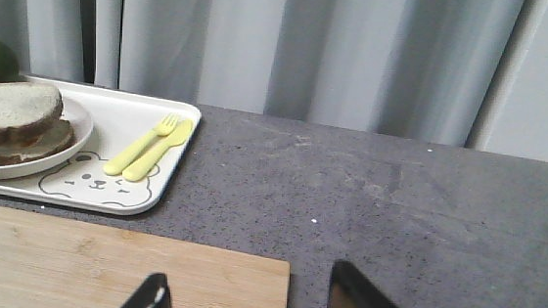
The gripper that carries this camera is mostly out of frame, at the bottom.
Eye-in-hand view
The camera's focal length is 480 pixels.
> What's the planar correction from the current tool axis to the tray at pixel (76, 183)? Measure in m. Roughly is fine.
The alignment correction needed for the tray at pixel (76, 183) in the gripper's frame is 0.18 m to the left and 0.12 m down.
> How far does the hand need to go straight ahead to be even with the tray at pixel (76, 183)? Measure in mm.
366 mm ahead.
